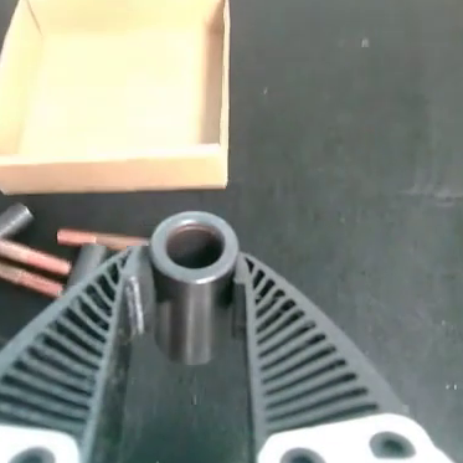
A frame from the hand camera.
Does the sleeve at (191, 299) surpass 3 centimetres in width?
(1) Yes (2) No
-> (2)
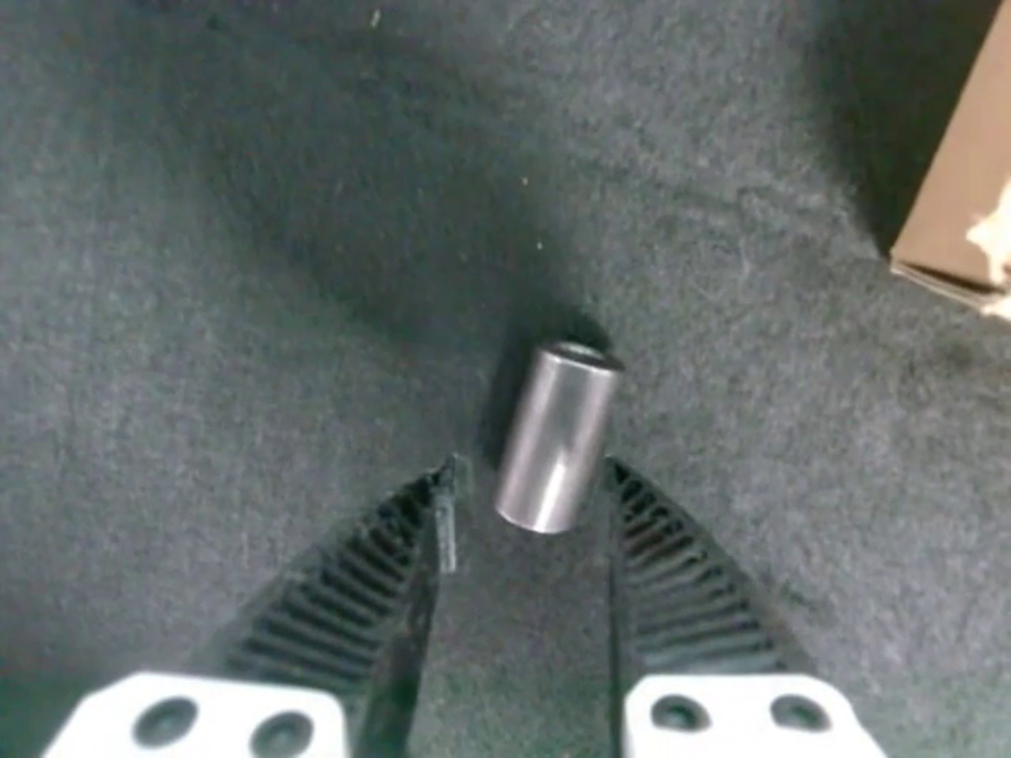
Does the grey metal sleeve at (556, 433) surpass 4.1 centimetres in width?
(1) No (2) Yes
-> (1)
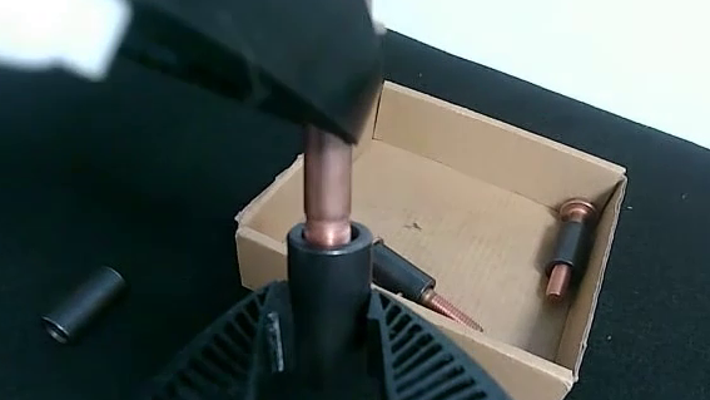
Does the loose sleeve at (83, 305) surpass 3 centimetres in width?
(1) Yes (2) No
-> (2)
